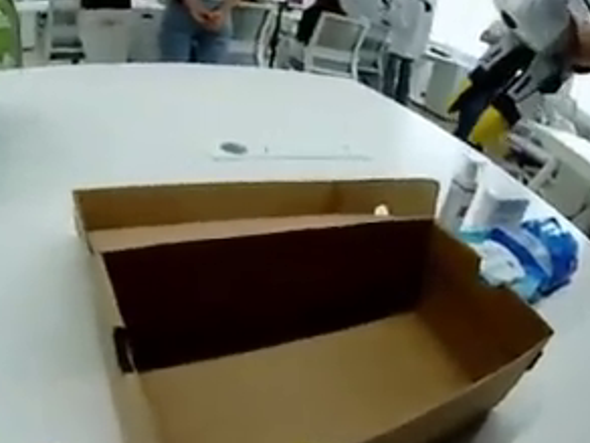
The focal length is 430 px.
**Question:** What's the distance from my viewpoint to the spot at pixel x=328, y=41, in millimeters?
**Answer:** 3129 mm.

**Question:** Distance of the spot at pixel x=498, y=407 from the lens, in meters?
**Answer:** 0.323 m.

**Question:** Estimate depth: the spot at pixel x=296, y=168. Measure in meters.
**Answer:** 0.617 m.

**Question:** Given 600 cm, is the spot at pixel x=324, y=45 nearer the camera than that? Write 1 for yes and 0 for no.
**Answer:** 1

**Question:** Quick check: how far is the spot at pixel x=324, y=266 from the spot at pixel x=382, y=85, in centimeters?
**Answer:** 381.9 cm.

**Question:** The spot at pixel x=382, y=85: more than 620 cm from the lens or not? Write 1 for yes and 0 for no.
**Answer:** 0

